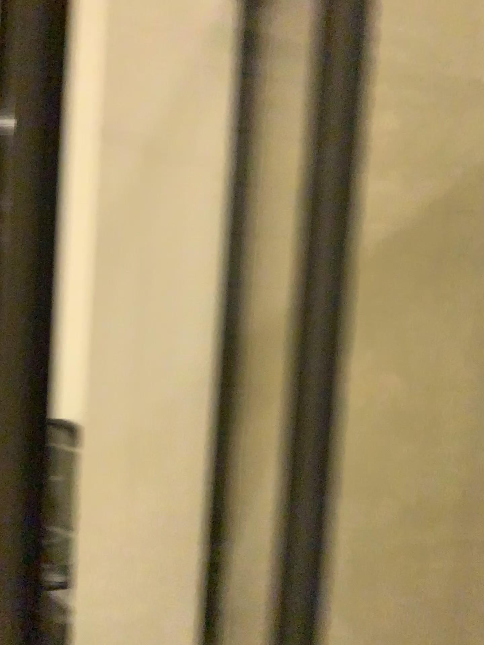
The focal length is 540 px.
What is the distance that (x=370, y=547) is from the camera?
37.7 inches

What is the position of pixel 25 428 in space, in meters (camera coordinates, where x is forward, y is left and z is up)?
(0.72, 0.29, -0.14)

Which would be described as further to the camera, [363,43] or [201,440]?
[201,440]

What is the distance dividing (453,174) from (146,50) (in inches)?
41.2

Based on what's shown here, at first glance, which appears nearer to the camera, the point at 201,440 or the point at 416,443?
the point at 416,443

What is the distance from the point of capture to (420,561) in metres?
0.92

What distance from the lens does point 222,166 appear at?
1.33m

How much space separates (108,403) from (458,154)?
111cm

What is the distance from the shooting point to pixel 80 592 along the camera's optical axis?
63.8 inches

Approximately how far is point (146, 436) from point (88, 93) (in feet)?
5.09

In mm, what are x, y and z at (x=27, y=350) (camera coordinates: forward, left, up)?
(708, 282, -39)

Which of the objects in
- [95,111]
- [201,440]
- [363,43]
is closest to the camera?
[363,43]

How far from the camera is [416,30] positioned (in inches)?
30.4

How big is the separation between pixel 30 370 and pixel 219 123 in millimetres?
903

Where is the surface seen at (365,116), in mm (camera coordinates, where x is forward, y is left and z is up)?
(722, -164, 274)

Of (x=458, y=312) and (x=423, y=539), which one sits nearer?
(x=458, y=312)

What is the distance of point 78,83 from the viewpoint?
2293 millimetres

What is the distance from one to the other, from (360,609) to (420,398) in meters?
0.42

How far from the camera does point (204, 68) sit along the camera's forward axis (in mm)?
1378

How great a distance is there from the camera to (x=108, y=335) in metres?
1.51

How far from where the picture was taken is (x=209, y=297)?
52.7 inches

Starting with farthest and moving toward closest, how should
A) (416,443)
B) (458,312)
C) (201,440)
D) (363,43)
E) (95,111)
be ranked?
(95,111), (201,440), (416,443), (458,312), (363,43)

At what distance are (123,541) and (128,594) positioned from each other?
0.47 feet
